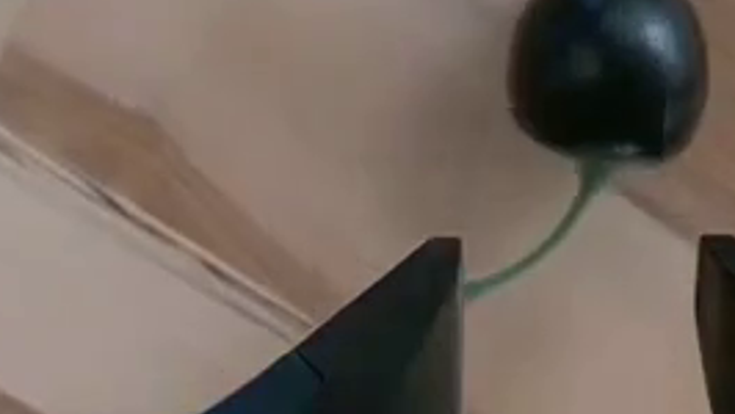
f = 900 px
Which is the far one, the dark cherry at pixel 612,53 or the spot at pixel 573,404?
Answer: spot at pixel 573,404
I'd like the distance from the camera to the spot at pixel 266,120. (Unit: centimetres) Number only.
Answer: 13.0
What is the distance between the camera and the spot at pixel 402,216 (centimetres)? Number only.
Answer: 13.2
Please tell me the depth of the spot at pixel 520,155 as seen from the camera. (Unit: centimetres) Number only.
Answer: 12.4
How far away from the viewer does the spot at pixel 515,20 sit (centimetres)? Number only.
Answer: 11.6
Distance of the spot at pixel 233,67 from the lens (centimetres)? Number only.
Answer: 12.7
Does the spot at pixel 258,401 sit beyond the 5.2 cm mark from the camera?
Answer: Yes
